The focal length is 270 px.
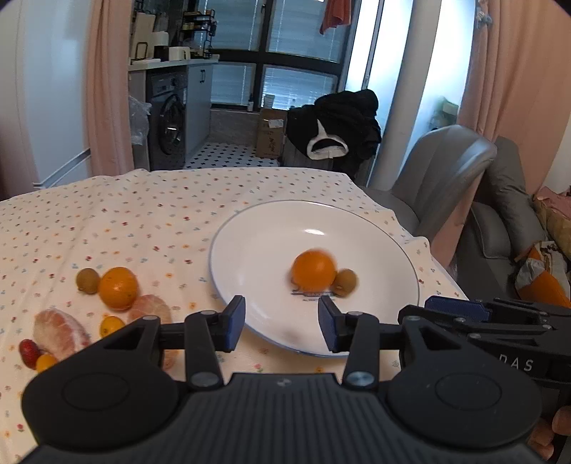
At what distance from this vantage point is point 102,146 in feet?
3.00

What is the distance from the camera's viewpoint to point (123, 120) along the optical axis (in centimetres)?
97.3

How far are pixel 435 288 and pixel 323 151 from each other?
93.6 cm

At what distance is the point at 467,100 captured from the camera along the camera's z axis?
0.81 metres

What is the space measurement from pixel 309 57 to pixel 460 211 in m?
2.09

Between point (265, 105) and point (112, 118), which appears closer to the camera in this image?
point (112, 118)

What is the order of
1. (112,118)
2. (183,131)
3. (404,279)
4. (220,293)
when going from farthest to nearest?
(183,131) > (112,118) > (404,279) > (220,293)

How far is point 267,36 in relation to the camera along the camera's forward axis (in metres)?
2.04

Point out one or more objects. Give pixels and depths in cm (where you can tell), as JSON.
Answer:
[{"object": "brown kiwi", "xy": [345, 282], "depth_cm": 25.2}, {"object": "white plate", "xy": [249, 221], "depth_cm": 29.3}, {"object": "red fruit", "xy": [29, 353]}]

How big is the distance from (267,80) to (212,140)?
863 mm

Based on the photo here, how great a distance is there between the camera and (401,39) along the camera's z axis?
0.98m

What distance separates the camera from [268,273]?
0.27 metres

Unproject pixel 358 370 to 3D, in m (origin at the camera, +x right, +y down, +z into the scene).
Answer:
(0.020, 0.035, 0.063)

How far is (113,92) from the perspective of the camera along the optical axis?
83.4cm

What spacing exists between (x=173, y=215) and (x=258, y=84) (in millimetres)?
2535

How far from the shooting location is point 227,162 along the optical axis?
7.385 ft

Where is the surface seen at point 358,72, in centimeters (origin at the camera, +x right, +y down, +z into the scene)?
(62.5, -139.5, 184.5)

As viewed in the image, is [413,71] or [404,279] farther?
[413,71]
